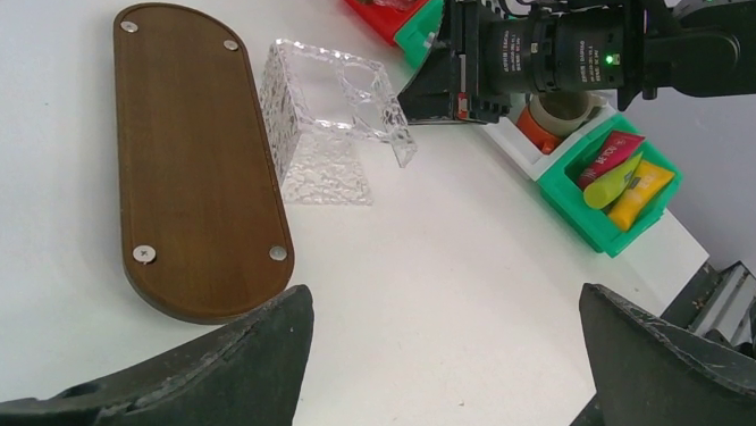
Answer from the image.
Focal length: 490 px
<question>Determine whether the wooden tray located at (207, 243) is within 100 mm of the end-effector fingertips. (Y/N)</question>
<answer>N</answer>
